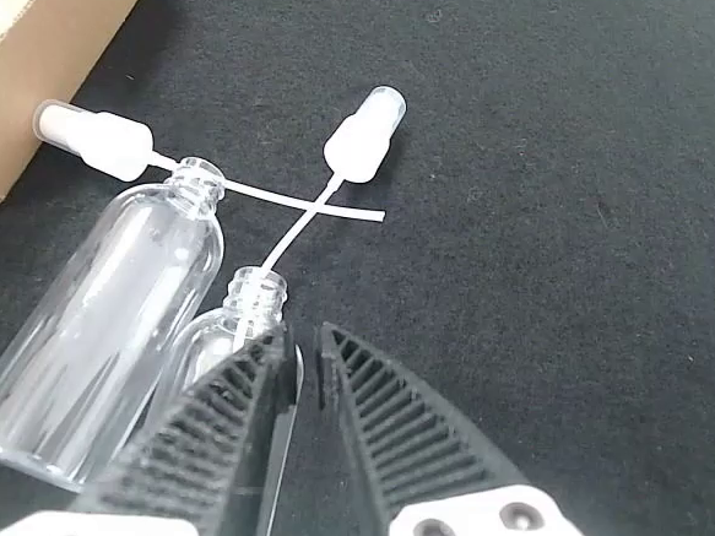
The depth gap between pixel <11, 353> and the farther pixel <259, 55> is 8.2 cm.
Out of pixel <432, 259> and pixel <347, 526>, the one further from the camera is pixel <432, 259>.
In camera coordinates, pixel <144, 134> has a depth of 21.7 cm.
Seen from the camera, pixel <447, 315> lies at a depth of 20.8 cm.
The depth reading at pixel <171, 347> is 17.8 cm.
